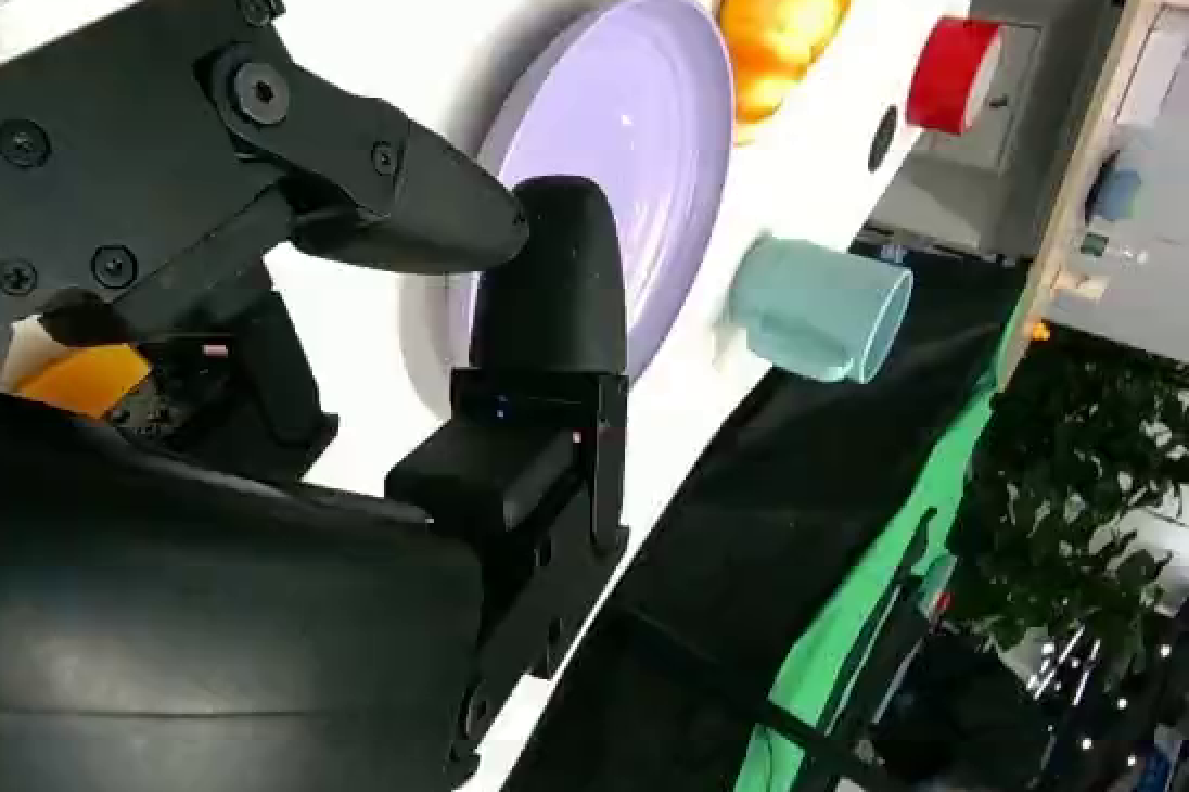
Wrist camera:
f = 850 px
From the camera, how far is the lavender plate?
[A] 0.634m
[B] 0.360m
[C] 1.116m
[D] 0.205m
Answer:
B
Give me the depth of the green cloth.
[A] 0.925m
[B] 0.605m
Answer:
A
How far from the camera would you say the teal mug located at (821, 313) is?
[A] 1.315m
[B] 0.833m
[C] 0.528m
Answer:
C
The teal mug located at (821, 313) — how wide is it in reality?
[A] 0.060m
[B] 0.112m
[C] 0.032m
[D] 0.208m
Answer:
B
